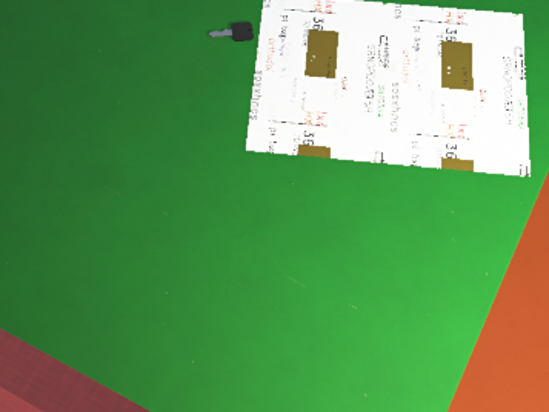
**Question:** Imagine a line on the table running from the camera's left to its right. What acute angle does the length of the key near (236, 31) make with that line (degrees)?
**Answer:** roughly 6°

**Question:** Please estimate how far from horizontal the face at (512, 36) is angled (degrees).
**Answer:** roughly 0°

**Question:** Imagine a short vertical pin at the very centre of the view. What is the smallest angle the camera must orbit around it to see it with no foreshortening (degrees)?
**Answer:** roughly 65°

